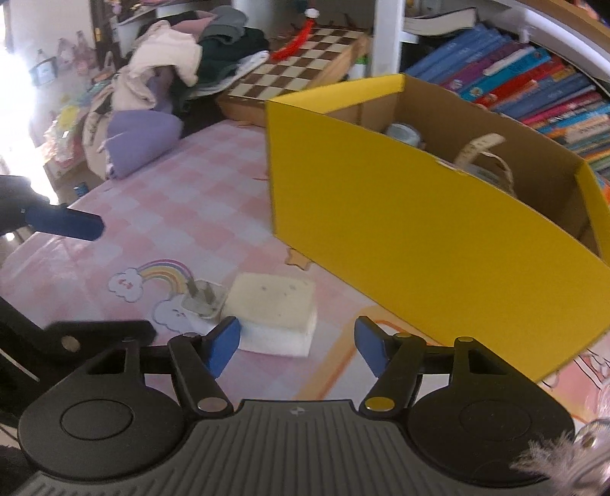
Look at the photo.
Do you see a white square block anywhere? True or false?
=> True.
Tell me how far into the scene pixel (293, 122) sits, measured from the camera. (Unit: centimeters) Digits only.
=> 15.4
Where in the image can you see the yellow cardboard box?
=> (419, 233)
